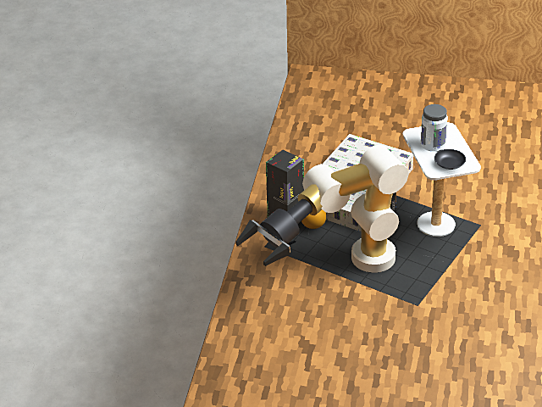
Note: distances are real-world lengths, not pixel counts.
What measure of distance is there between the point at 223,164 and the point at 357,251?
1.465 meters

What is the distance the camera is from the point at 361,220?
340.2 cm

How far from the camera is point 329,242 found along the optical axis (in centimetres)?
356.9

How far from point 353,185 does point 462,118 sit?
30.46 inches

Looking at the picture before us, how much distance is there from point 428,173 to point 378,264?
26.4 cm

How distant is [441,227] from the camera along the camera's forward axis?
3592 millimetres

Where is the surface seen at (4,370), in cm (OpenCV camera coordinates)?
(-79.8, 49.9, 408.4)

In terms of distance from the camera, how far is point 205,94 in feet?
17.152

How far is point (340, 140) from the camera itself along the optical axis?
3.927m

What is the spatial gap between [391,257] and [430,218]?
221mm

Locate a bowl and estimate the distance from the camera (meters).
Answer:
(450, 158), 3.420 meters

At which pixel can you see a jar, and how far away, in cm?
[434,127], 340.1 cm

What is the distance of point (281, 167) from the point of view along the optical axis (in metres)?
3.503

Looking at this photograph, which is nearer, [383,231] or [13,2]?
[383,231]

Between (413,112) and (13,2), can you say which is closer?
(413,112)

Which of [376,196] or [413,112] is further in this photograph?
[413,112]

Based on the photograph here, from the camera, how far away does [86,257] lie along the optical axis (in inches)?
176.61

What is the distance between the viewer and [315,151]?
12.753 feet

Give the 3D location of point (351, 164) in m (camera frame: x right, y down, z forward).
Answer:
(0.220, -0.106, 3.739)
